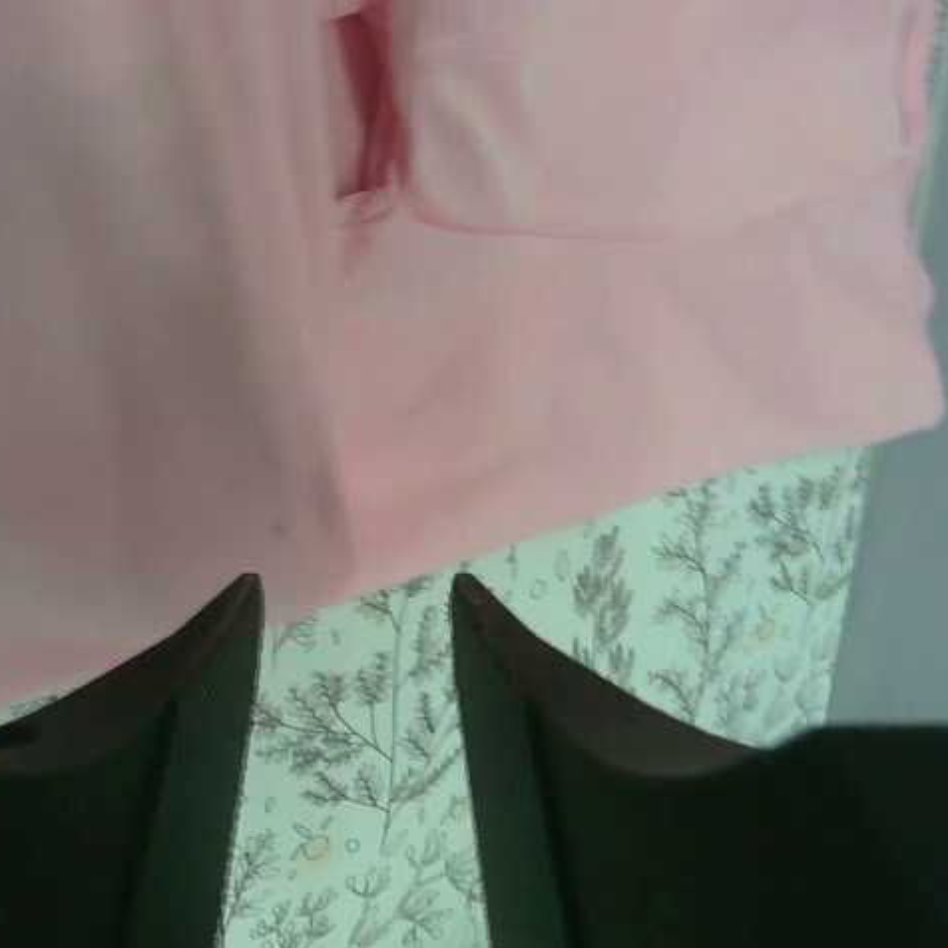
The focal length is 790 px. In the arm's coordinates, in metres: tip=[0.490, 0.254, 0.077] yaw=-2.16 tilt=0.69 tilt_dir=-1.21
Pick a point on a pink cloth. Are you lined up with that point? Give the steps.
Pink cloth: pixel (128, 303)
Going straight down, the gripper lands at: (253, 490)
Gap right in the picture ≈ -0.027 m
Gap up in the picture ≈ 0.048 m
Picture right, in the arm's axes = (cos(yaw), sin(yaw)) = (cos(-2.16), sin(-2.16)) = (-0.556, -0.831)
Picture up, in the arm's axes = (-sin(yaw), cos(yaw)) = (0.831, -0.556)
Move = gap right × picture right + gap up × picture up = -0.027 × (-0.556, -0.831) + 0.048 × (0.831, -0.556) = (0.055, -0.004) m
New position = tip + move = (0.490, 0.254) + (0.055, -0.004) = (0.545, 0.250) m
Distance to move = √(0.055² + (-0.004)²) = 0.055 m
Lined up (within 0.02 m)? 0.055 ≥ 0.02, so no
